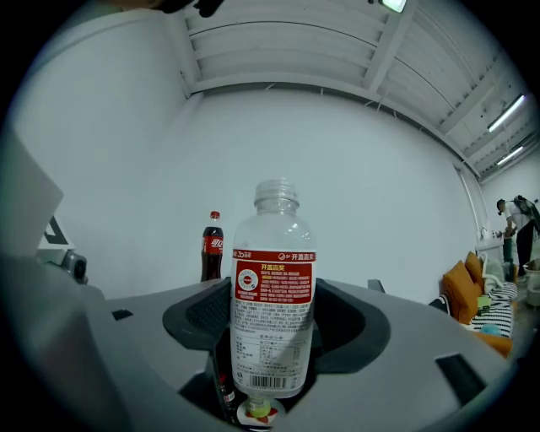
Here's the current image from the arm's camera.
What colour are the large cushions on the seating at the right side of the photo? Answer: The large cushions are brownish orange.
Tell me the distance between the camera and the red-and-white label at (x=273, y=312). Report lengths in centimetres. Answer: About 7.8 centimeters
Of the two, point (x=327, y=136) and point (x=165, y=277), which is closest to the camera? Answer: Point (x=165, y=277)
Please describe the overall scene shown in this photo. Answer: The photo is a wide-angle view in which a clear, uncapped bottle with a printed label stands upright in the foreground, near dark gripper parts. A bottle of dark liquid stands behind it on a grey surface, before a plain pale wall and beneath a white ceiling with beams. On the right, there are cushions on a seat and a person standing in the background.
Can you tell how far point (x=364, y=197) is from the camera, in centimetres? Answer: About 66.0 centimeters
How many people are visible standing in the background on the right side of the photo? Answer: One person is visible standing there.
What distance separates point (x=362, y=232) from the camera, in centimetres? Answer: About 60.0 centimeters
